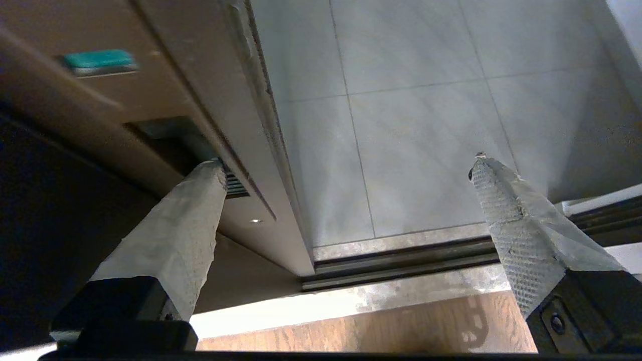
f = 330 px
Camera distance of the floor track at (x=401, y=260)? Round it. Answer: ~121 centimeters.
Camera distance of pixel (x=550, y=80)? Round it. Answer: ~147 centimeters.
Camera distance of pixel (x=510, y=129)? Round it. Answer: ~141 centimeters.
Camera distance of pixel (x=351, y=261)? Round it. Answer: ~122 centimeters.
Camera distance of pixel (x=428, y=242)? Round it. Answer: ~126 centimeters.
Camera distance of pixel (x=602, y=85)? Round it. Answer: ~146 centimeters.
